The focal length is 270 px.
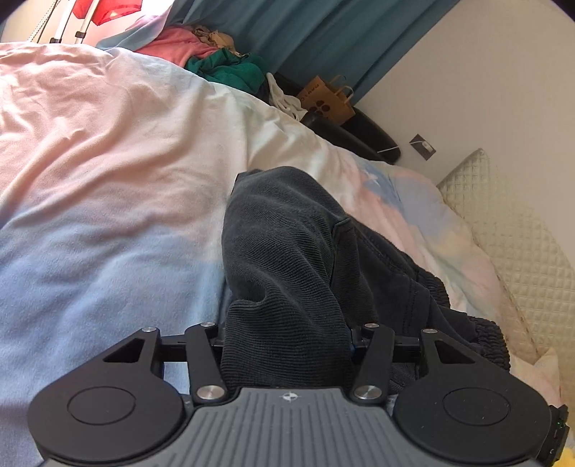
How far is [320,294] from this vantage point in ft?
0.39

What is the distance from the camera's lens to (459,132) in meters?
1.11

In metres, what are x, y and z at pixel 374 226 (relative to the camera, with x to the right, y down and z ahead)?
(0.165, -0.046, 0.508)

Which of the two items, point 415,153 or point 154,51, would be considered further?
point 415,153

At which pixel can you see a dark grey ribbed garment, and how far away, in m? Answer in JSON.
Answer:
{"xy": [288, 252], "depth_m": 0.126}

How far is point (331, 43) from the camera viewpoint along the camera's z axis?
123.1 centimetres

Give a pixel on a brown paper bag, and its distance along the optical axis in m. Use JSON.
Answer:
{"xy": [327, 101], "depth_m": 1.309}

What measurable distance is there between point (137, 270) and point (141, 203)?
65mm

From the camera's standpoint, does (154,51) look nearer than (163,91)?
No

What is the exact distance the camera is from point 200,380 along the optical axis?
6.7 cm

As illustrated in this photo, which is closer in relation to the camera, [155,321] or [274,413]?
[274,413]

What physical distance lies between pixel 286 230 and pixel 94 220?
0.14 metres

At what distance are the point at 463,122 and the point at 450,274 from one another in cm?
99.0

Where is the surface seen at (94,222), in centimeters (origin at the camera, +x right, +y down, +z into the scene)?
(-13.8, -2.0, 15.2)

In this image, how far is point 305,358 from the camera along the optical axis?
0.10 m

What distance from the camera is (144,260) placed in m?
0.16

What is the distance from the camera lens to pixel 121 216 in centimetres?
17.1

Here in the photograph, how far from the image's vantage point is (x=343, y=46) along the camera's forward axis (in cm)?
126.2

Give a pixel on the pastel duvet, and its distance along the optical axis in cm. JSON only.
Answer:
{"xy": [108, 162], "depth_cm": 18.3}

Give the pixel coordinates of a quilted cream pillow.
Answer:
[521, 252]

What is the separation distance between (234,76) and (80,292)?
992 millimetres
